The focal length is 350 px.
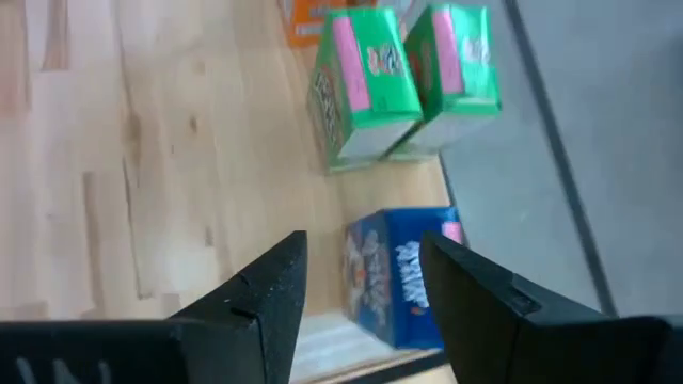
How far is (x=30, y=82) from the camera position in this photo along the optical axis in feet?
1.33

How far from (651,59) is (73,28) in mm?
2407

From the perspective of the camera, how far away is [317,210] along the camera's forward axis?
296mm

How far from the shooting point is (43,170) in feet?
1.28

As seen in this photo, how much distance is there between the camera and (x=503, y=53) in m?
1.61

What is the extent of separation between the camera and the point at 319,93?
25.4cm

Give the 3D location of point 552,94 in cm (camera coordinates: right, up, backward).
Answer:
(99.7, 45.2, -161.7)

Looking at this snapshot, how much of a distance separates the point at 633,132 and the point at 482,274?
6.984 feet

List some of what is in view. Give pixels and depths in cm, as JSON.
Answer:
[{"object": "blue box", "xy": [395, 271], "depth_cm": 17.7}]

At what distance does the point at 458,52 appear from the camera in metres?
0.21

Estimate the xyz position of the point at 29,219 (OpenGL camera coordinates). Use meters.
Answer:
(-0.341, -0.031, -0.377)

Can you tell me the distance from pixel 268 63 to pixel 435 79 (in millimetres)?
167

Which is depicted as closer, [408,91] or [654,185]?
[408,91]

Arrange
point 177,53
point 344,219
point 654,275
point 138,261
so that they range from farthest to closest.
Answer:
point 654,275
point 177,53
point 138,261
point 344,219

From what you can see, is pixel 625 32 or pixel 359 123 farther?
pixel 625 32

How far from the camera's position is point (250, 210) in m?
0.28

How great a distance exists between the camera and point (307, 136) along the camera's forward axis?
1.011 ft

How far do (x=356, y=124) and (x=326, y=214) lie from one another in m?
0.12
